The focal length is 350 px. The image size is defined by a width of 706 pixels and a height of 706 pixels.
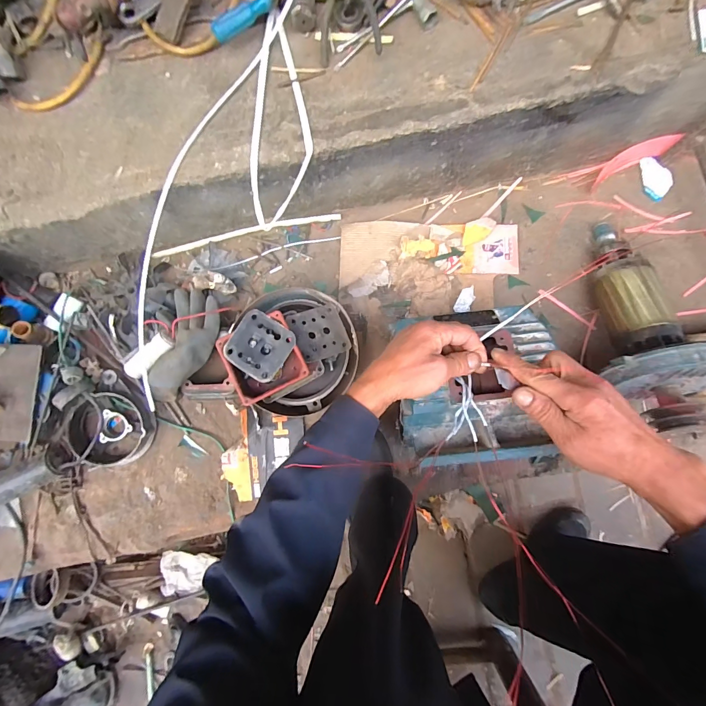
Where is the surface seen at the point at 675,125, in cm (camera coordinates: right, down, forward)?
(53.9, -38.1, 59.0)

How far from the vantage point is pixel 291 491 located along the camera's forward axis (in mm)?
325

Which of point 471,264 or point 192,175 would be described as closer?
point 192,175

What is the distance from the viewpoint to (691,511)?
281 millimetres

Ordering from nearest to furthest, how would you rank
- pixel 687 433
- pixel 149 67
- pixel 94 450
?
pixel 687 433, pixel 149 67, pixel 94 450

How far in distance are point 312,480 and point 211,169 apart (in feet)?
1.446

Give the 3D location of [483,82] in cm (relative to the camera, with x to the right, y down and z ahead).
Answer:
(17.8, -37.0, 48.2)

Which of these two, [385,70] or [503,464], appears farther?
[503,464]

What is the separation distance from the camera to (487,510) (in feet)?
2.413

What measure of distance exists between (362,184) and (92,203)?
0.403 meters

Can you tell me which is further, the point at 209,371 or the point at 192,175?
the point at 209,371

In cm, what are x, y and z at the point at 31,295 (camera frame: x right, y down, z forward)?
(-56.7, -10.2, 62.2)

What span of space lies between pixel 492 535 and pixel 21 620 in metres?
0.947

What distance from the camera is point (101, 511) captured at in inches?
24.56

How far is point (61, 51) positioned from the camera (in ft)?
1.706

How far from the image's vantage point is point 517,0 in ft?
1.610

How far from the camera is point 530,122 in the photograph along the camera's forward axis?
1.694 feet

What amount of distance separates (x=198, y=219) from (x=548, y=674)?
1085 millimetres

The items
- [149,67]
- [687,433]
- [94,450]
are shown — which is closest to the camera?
[687,433]

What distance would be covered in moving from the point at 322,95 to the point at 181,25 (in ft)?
0.709

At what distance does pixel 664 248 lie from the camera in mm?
627

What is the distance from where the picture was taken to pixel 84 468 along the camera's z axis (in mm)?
617

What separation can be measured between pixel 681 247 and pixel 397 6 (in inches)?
24.04
